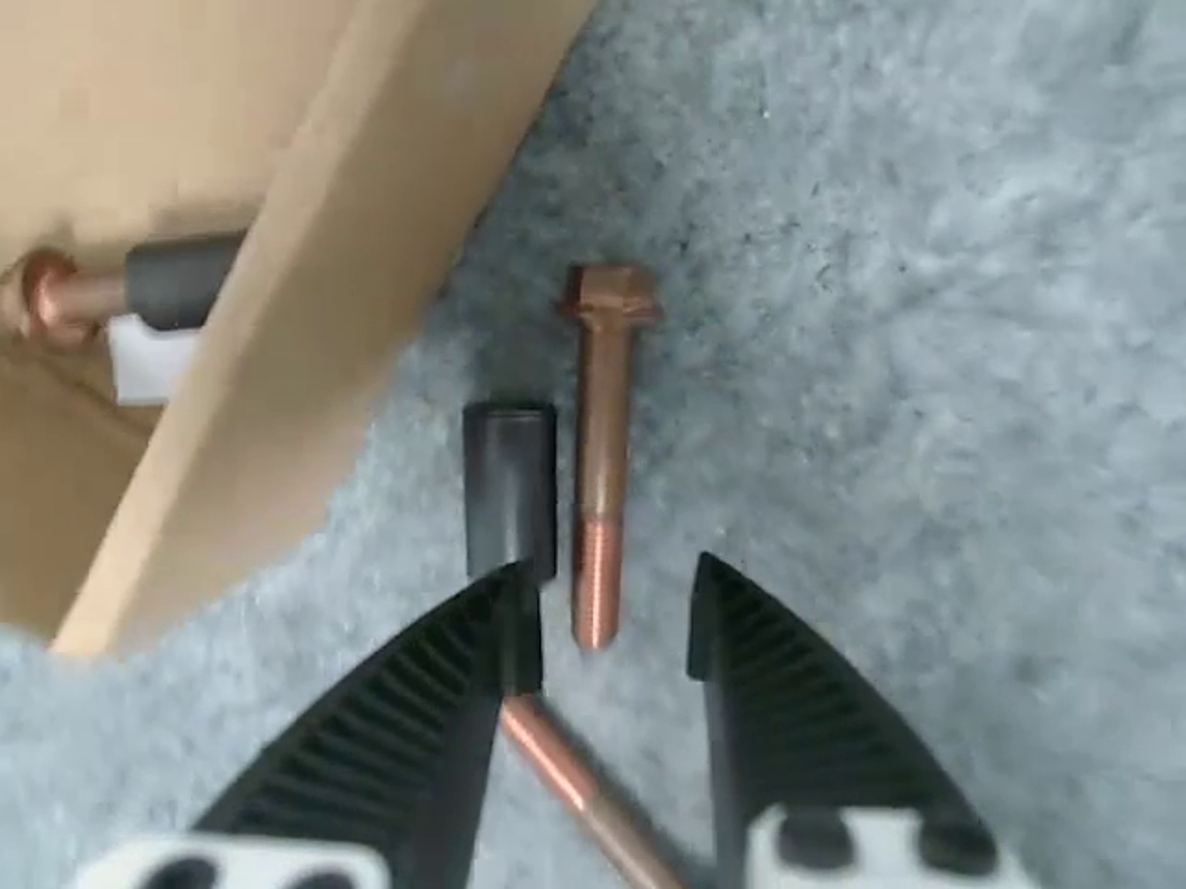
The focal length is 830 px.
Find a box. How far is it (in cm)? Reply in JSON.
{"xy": [351, 276], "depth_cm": 11.7}
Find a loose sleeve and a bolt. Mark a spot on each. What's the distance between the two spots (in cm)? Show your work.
Loose sleeve: at (510, 486), depth ≈ 15.4 cm
Bolt: at (597, 456), depth ≈ 15.7 cm
Difference in the image plane ≈ 1.7 cm
Depth difference = 15.7 - 15.4 = 0.3 cm
Total distance = √(difference in the image plane² + depth difference²) = √(1.7² + 0.3²) = 1.7 cm
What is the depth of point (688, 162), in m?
0.154
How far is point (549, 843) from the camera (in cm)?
18.6
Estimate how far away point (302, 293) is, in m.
0.106
